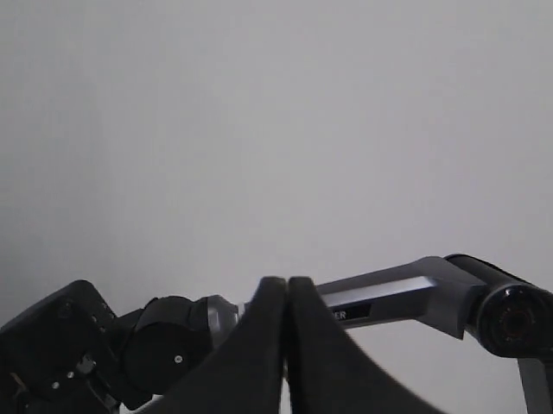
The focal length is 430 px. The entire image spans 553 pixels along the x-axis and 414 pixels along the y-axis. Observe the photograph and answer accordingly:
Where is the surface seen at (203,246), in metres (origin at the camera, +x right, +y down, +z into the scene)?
(-0.114, 0.089, 0.659)

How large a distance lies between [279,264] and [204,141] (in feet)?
0.722

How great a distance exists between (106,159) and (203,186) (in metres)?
0.152

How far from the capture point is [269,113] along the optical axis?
62.6cm

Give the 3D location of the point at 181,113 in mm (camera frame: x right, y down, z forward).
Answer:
(-142, -112, 634)

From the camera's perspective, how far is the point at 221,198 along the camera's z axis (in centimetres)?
64.7

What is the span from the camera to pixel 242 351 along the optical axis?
3.07 inches

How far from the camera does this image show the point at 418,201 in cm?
63.1

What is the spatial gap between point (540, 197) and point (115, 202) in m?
0.630

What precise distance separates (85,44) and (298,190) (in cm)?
37.7

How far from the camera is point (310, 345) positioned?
81mm

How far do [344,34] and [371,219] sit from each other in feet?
0.885

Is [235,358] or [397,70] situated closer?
[235,358]

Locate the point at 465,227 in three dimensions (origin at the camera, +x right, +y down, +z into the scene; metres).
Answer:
(0.277, 0.057, 0.633)

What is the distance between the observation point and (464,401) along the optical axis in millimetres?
657

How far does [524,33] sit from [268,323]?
2.150 feet

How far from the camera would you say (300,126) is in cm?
62.6

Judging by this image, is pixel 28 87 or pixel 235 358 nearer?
pixel 235 358

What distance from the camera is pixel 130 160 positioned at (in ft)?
2.130

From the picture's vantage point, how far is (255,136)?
0.631m

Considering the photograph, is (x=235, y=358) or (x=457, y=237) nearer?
(x=235, y=358)
